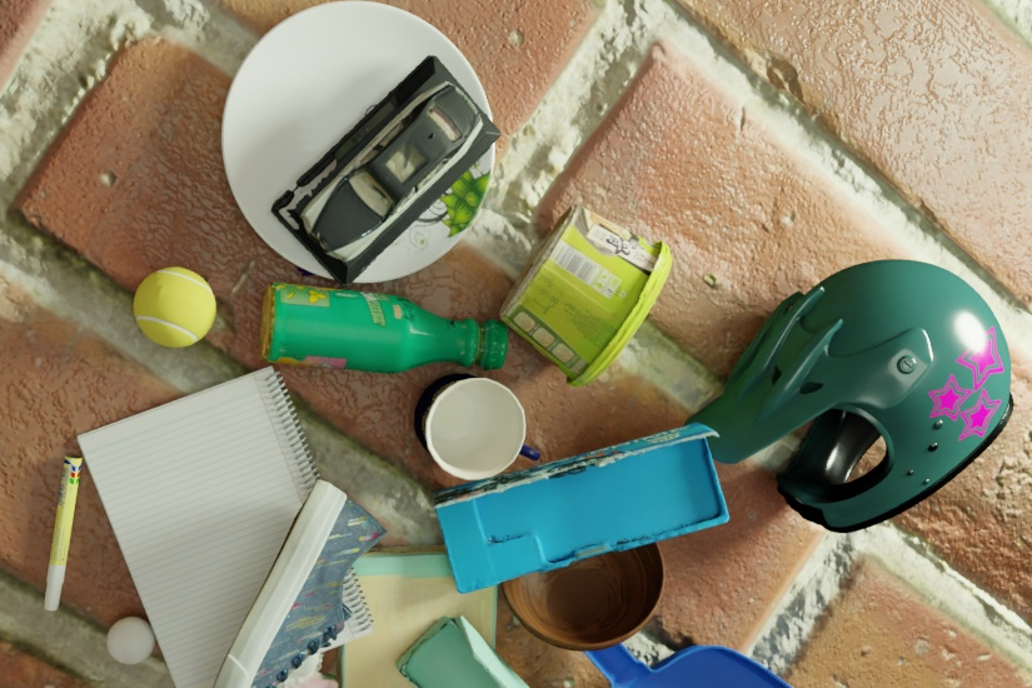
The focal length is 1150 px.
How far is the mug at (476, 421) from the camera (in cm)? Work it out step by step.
Edge pixels: (415, 427), (527, 427)
Actual size ≈ 9.8 cm
Apparent size = 527 - 415 = 112 px
Depth = focal length · actual size / apparent size = 1150 · 9.8 / 112 = 100.6 cm
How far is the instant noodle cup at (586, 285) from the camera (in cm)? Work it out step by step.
Edge pixels: (667, 244), (569, 383)
Actual size ≈ 14.6 cm
Apparent size = √((667 - 569)² + (383 - 244)²) = 170 px
Depth = focal length · actual size / apparent size = 1150 · 14.6 / 170 = 98.8 cm
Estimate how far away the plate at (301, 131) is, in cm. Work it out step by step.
Edge pixels: (359, 0), (359, 282)
Actual size ≈ 23.9 cm
Apparent size = 282 - 0 = 282 px
Depth = focal length · actual size / apparent size = 1150 · 23.9 / 282 = 97.5 cm
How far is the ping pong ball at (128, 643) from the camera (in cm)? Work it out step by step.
Edge pixels: (105, 640), (156, 640)
Actual size ≈ 4.4 cm
Apparent size = 156 - 105 = 51 px
Depth = focal length · actual size / apparent size = 1150 · 4.4 / 51 = 99.2 cm
